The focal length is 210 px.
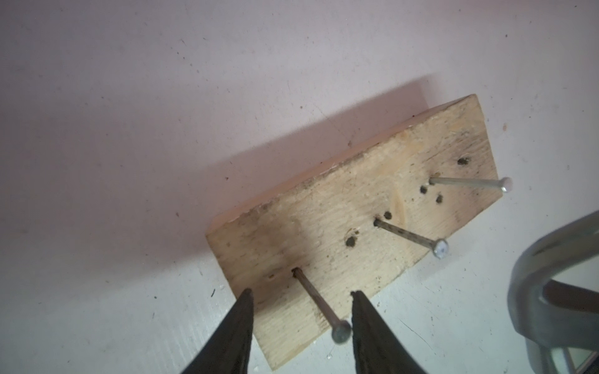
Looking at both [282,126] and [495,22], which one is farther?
[495,22]

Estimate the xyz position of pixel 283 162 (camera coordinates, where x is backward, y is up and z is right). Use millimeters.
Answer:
(-148, 14, -12)

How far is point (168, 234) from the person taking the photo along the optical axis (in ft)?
0.422

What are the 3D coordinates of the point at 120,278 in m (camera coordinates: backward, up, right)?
(-0.122, -0.052, -0.105)

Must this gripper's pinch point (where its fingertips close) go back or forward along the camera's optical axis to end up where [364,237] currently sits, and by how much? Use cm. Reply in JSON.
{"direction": "forward", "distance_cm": 3.2}

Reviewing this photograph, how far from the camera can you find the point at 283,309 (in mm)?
111

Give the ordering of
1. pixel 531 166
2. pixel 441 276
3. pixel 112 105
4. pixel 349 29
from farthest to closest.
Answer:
1. pixel 531 166
2. pixel 441 276
3. pixel 349 29
4. pixel 112 105

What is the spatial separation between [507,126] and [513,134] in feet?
0.040

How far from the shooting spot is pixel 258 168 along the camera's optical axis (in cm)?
14.3

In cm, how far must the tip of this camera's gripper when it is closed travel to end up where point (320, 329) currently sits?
3.7

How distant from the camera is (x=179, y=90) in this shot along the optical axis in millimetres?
128

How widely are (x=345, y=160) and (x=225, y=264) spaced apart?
8.3 cm

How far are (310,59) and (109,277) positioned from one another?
182mm

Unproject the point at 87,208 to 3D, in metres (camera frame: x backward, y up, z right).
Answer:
(-0.116, -0.013, -0.119)

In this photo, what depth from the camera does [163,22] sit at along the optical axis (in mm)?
125

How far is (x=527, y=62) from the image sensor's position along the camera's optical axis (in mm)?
228

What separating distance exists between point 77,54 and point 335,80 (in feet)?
0.506

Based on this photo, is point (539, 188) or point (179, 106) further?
point (539, 188)

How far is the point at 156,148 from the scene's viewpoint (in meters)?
0.125

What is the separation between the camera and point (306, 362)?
0.524ft

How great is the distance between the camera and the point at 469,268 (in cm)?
21.0

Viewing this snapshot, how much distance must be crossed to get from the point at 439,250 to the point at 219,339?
0.093 metres

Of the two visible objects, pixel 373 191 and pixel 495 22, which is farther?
pixel 495 22

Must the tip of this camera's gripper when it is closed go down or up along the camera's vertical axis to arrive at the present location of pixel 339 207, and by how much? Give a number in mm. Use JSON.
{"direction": "up", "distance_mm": 38}

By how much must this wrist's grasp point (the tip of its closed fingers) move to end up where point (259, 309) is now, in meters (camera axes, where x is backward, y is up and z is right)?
(-0.012, -0.010, -0.021)

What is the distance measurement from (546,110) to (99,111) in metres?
0.417

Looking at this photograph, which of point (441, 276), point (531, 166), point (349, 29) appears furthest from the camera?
point (531, 166)
